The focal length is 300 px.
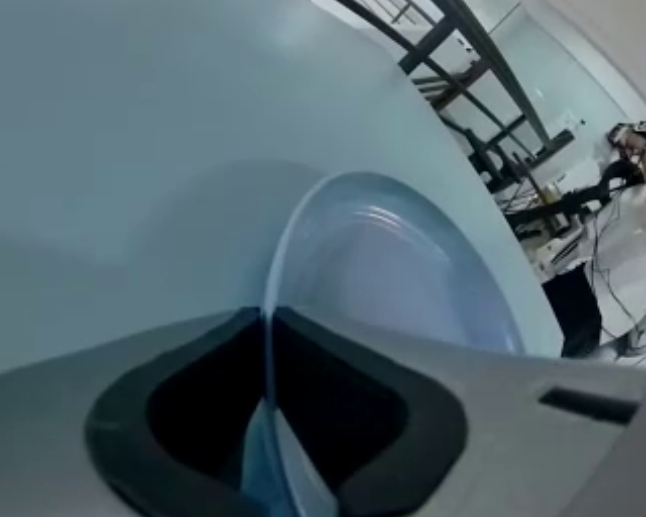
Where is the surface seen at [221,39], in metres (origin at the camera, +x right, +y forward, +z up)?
(-0.093, 0.227, 0.206)

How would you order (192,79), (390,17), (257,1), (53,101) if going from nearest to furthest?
1. (53,101)
2. (192,79)
3. (257,1)
4. (390,17)

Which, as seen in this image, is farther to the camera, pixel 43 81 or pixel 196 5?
pixel 196 5

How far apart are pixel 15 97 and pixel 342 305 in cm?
21.0

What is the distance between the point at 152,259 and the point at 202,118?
10.8 centimetres

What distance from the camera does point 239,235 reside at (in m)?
0.166

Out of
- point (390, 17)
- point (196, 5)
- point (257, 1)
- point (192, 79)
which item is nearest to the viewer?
point (192, 79)

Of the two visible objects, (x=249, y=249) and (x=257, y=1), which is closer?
(x=249, y=249)

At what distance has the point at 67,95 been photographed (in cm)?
11.2

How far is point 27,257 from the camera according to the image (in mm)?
87

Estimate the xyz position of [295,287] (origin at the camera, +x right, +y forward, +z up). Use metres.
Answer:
(-0.014, 0.162, -0.015)

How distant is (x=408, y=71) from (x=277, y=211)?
1.075 m

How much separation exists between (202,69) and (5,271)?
0.199 meters

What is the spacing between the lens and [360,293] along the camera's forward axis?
0.618ft

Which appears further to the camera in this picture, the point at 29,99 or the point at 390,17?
the point at 390,17

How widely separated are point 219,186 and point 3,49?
15.8cm

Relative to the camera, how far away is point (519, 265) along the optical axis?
54.4cm

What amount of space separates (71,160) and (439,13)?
192.44 inches

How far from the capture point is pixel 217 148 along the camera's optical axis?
0.577ft

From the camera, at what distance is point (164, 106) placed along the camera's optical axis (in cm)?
15.7

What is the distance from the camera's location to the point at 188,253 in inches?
5.55

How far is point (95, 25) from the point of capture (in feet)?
0.437

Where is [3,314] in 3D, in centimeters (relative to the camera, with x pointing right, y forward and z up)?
(-10.9, 7.7, -3.0)
